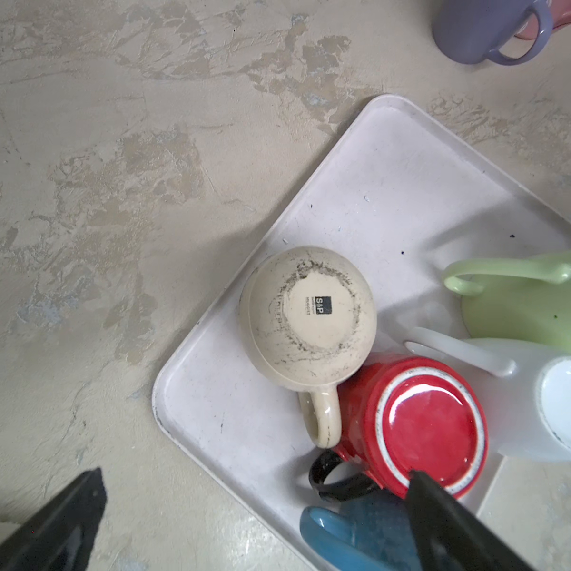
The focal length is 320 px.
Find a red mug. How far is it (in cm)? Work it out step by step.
Pixel: (411, 413)
Edges: (342, 427), (485, 423)
Span in pixels = √((485 − 342)² + (427 − 423)²) = 143 px
Actual span ≈ 8.7 cm
Distance from the camera = focal length × actual span / span in pixels = 320 × 8.7 / 143 = 19.5 cm
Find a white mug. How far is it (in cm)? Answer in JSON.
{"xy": [547, 397], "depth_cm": 18.7}
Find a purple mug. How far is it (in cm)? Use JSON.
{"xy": [475, 24], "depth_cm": 32.7}
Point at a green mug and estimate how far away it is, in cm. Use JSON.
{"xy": [551, 300], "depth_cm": 22.0}
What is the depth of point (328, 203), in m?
0.316
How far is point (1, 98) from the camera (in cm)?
32.2
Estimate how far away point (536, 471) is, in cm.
27.9
